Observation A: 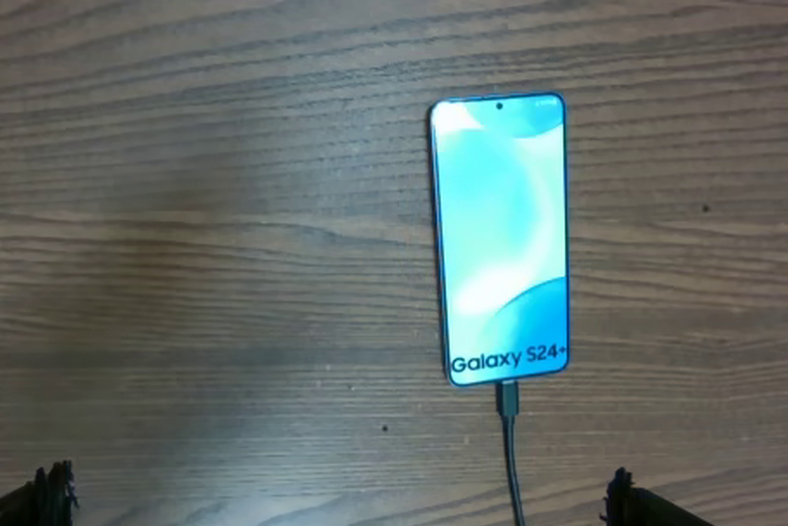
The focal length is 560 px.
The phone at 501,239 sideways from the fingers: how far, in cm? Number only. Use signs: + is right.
8.8

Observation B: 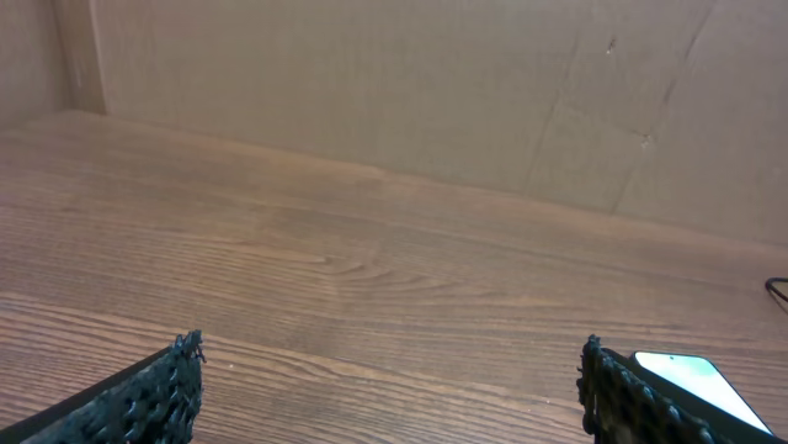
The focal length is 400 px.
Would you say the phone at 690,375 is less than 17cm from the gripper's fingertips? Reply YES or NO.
NO

